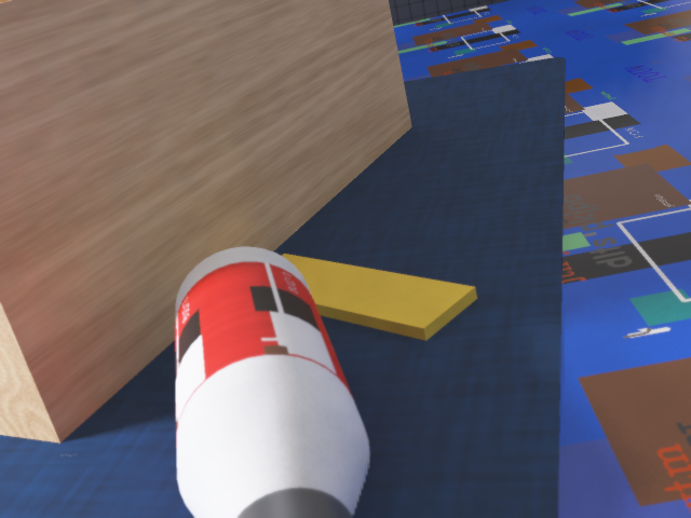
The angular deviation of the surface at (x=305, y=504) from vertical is 68 degrees.
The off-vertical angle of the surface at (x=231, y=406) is 63 degrees.
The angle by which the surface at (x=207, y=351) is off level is 24 degrees.
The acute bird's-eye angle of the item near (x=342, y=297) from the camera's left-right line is 42 degrees.
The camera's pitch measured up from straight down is 67 degrees.
